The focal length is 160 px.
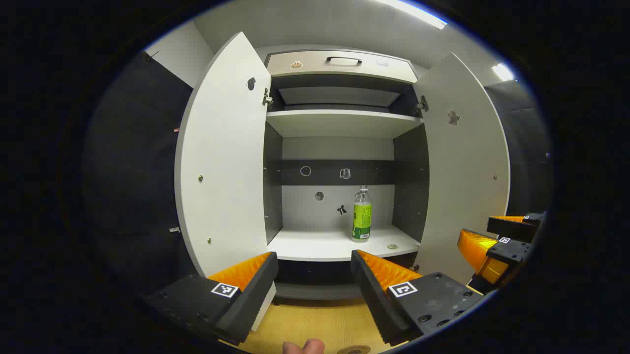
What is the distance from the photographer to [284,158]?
668mm

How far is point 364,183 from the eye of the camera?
2.160 ft

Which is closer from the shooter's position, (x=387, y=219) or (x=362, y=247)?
(x=362, y=247)

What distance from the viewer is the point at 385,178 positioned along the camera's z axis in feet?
2.148

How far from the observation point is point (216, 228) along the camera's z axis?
0.199 meters

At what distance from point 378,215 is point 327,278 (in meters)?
0.389

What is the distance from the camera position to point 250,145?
0.323m

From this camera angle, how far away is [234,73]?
0.199 meters

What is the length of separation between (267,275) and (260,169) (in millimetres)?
313

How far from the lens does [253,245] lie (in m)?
0.316

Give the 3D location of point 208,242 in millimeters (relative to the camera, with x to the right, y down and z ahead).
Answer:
(-152, 103, 172)

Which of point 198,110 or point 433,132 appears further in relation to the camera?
point 433,132

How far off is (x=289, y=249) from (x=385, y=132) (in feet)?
1.956

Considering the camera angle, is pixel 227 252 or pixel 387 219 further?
pixel 387 219

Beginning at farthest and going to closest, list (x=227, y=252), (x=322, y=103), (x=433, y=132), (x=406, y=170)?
(x=322, y=103)
(x=406, y=170)
(x=433, y=132)
(x=227, y=252)

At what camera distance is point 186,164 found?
0.469 feet

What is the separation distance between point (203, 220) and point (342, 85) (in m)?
0.577

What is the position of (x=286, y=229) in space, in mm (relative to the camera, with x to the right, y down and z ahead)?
(-118, 242, 635)

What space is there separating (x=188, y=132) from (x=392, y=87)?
0.599m

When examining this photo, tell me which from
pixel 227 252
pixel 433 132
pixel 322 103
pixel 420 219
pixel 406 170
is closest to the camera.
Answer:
pixel 227 252

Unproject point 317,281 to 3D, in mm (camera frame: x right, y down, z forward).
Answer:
(16, 473, 514)

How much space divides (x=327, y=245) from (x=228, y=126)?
0.474m

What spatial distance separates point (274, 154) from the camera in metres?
0.551
